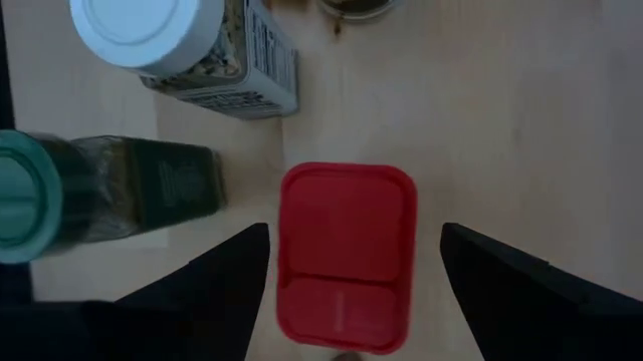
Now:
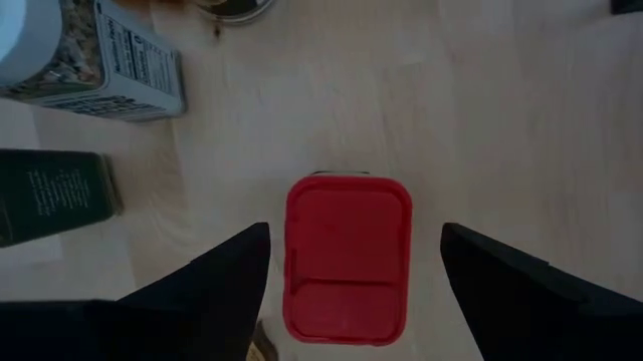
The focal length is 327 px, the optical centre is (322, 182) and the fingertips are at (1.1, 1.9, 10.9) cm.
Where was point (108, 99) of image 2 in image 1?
[239, 95]
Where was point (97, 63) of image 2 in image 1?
[241, 57]
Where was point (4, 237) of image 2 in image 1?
[139, 224]
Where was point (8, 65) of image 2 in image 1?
[173, 55]
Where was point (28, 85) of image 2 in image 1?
[178, 77]
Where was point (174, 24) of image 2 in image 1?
[293, 21]
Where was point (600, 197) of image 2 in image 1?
out of view
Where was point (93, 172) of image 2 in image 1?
[206, 167]
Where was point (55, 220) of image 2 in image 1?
[175, 210]
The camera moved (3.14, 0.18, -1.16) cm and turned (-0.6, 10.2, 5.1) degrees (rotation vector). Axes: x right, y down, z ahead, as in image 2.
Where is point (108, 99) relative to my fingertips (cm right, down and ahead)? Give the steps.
Match in image 1: (239, 95)
Lens distortion: small
Corrected for the turn = (239, 95) rotated by (0.6, -10.2, -5.1) degrees = (165, 96)
Parallax in x = 165 - 108 = 57 px
Pixels from centre = 165 - 322 = -157 px
Depth = (focal length × move right - pixels from centre × move ahead) / parallax = (327 × 3.14 - (-157) × (-1.16)) / 57 = (1026.78 - 182.12) / 57 = 844.66 / 57 = 14.8 cm
Right of the camera = (x - centre x) × depth / focal length = (108 - 322) × 14.8 / 327 = -9.7 cm
Down from the camera = (y - centre y) × depth / focal length = (99 - 182) × 14.8 / 327 = -3.8 cm
From the fingertips = (right, down, depth) - fingertips = (-9.7, -3.8, 14.8) - (1.1, 1.9, 10.9) = (-10.8, -5.7, 3.9) cm
Between the fingers? no
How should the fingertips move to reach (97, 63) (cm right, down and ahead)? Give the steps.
Match in image 1: (241, 57)
Lens distortion: small
Corrected for the turn = (241, 57) rotated by (0.6, -10.2, -5.1) degrees = (163, 56)
Parallax in x = 163 - 97 = 66 px
Pixels from centre = 163 - 322 = -159 px
Depth = (focal length × move right - pixels from centre × move ahead) / parallax = (327 × 3.14 - (-159) × (-1.16)) / 66 = (1026.78 - 184.44) / 66 = 842.34 / 66 = 12.8 cm
Right of the camera = (x - centre x) × depth / focal length = (97 - 322) × 12.8 / 327 = -8.8 cm
Down from the camera = (y - centre y) × depth / focal length = (63 - 182) × 12.8 / 327 = -4.7 cm
From the fingertips = (right, down, depth) - fingertips = (-8.8, -4.7, 12.8) - (1.1, 1.9, 10.9) = (-9.9, -6.6, 1.9) cm
Between the fingers? no
